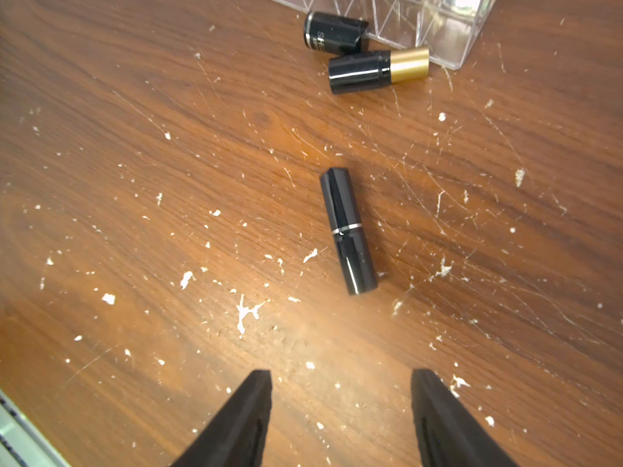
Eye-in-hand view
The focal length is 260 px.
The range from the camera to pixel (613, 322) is 136 millimetres.
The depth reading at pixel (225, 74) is 229 millimetres.
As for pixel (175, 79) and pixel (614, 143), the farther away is pixel (175, 79).
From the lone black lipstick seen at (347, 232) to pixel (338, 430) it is 127 millimetres.
